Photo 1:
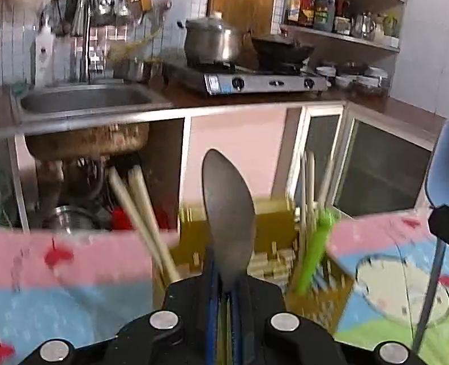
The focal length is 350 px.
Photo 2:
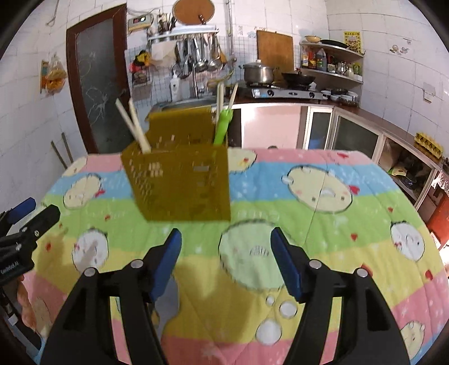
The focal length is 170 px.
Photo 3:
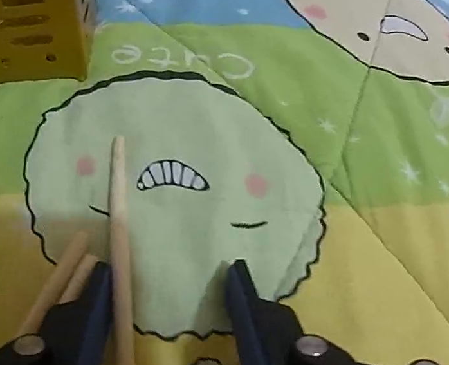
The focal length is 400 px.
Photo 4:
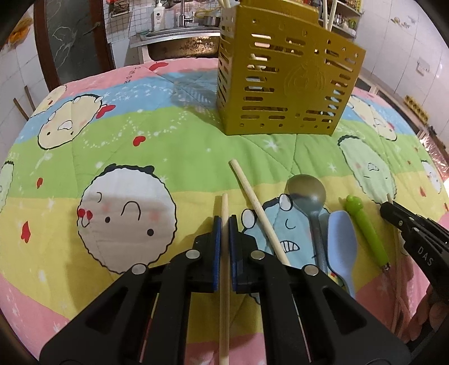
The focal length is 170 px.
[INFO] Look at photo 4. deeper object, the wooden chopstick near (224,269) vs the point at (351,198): the point at (351,198)
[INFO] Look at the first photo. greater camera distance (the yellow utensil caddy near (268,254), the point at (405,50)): the point at (405,50)
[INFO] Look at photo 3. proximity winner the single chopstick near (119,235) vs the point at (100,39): the single chopstick near (119,235)
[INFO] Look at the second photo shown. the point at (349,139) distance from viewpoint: 1.2 m
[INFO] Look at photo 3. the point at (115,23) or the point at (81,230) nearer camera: the point at (81,230)
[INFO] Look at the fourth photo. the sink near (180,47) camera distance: 0.7 m
